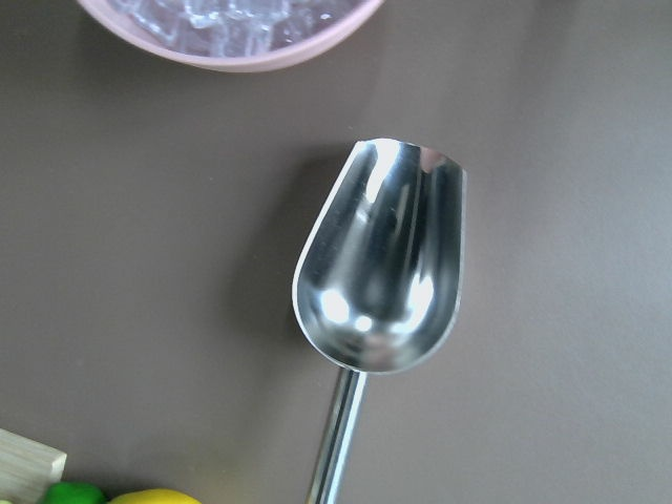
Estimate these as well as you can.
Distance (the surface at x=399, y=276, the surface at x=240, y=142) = 5 inches
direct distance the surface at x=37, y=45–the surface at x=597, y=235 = 16 inches
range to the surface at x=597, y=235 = 12 inches
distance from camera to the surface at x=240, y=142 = 13 inches
